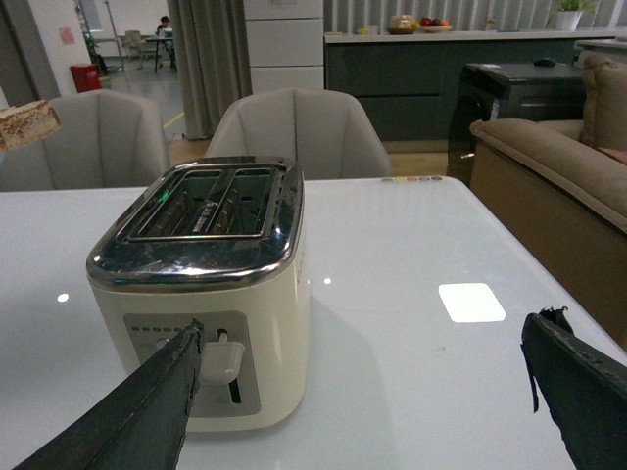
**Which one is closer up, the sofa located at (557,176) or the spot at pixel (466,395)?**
spot at pixel (466,395)

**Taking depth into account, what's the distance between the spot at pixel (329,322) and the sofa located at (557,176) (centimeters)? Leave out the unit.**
103.6

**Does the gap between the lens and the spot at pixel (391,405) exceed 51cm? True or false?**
False

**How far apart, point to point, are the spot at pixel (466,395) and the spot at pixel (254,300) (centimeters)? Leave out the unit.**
26.2

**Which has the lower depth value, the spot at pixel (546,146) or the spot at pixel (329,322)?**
spot at pixel (329,322)

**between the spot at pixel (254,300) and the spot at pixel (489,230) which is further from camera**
spot at pixel (489,230)

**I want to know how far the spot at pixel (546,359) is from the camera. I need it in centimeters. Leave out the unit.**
9.0

